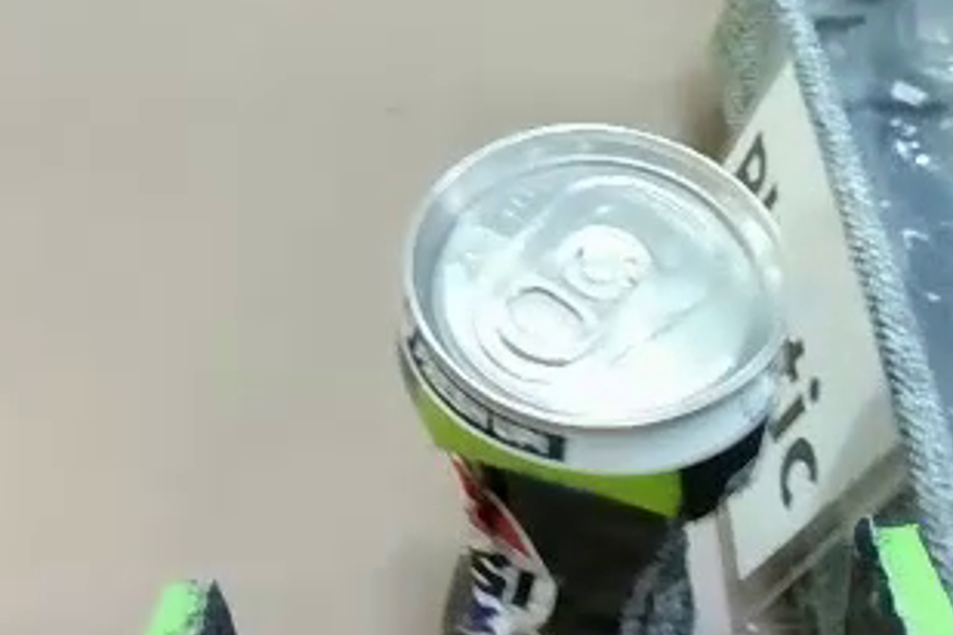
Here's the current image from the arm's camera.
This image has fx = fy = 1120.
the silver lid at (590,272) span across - 0.052 m
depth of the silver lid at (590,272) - 0.152 m
